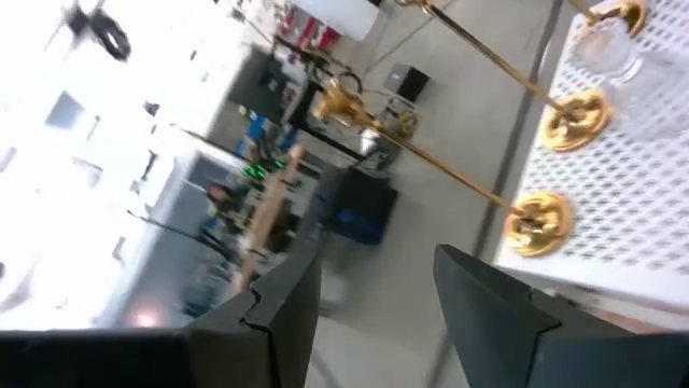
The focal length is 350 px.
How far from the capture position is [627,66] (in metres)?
0.258

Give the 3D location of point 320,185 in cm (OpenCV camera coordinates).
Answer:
(-22.7, -9.5, 292.1)

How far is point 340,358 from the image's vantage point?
8.348 ft

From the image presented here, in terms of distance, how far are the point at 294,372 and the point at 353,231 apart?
2604mm

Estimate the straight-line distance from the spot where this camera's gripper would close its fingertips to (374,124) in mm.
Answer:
177

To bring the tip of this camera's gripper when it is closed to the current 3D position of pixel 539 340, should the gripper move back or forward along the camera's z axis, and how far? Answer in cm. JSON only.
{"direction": "back", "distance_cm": 5.2}

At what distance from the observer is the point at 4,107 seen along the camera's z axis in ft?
10.951

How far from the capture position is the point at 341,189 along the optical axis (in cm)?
263.0

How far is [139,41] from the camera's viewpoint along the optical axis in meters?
4.658

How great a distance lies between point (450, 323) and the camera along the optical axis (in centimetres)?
9.4

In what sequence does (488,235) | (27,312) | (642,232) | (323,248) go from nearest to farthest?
1. (642,232)
2. (488,235)
3. (323,248)
4. (27,312)

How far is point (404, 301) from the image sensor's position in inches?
86.24

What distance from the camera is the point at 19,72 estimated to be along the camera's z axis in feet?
11.045

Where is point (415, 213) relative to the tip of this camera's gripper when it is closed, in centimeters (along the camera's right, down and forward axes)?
(47.8, 10.1, 241.7)

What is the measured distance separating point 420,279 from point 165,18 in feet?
16.222

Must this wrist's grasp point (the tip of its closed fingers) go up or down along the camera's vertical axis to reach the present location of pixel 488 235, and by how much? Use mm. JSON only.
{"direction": "down", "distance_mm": 180}

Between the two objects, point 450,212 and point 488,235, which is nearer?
point 488,235

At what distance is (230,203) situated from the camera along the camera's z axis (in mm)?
3305

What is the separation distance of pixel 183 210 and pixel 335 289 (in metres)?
2.936

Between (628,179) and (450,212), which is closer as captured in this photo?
(628,179)

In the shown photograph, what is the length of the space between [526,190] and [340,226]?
2.290 metres

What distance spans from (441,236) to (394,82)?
6.189 feet

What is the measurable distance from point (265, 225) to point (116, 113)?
3312mm

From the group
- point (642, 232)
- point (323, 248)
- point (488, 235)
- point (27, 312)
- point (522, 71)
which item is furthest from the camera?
point (27, 312)

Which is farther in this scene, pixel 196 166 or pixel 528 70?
pixel 196 166

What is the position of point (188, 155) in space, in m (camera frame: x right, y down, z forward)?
(-2.247, -0.588, 4.921)

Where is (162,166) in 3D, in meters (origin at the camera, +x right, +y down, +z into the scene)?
(-2.584, -0.428, 4.829)
